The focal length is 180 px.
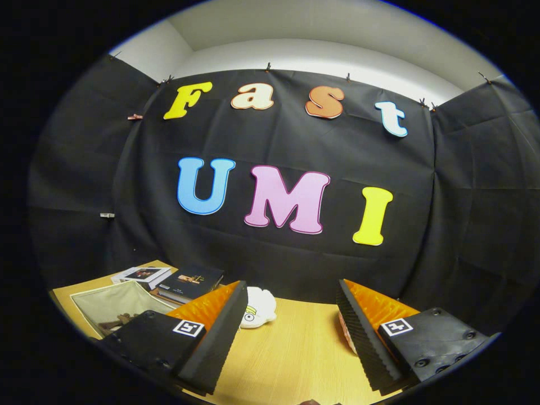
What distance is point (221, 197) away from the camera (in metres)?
0.866

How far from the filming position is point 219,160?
86.7cm

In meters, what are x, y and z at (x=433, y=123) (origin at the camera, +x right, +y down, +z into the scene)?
(1.019, -0.622, 0.725)

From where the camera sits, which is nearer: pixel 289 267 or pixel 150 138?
pixel 289 267

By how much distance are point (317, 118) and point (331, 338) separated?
105.9cm

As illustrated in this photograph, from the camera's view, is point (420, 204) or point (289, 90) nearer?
point (420, 204)

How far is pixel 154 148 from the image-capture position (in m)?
0.917

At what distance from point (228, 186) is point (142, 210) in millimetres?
602

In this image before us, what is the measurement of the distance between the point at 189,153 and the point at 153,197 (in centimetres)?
34.5

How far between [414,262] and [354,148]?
788 mm

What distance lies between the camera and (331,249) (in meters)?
0.791

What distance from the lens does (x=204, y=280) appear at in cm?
57.8

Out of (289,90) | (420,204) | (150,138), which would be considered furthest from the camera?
(150,138)

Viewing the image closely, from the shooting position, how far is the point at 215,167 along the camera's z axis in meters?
0.870

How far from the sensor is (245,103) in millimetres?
858

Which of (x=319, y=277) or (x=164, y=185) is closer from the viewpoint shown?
(x=319, y=277)

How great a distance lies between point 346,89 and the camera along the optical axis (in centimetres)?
80.1

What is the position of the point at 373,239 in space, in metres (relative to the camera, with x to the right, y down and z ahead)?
(0.490, 0.205, 0.769)

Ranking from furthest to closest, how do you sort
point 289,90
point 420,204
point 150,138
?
1. point 150,138
2. point 289,90
3. point 420,204

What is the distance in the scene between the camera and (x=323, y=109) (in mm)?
815

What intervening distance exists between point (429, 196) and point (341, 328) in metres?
0.887

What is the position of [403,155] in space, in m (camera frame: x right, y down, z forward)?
(0.690, -0.299, 0.759)

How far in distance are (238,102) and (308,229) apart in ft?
2.801
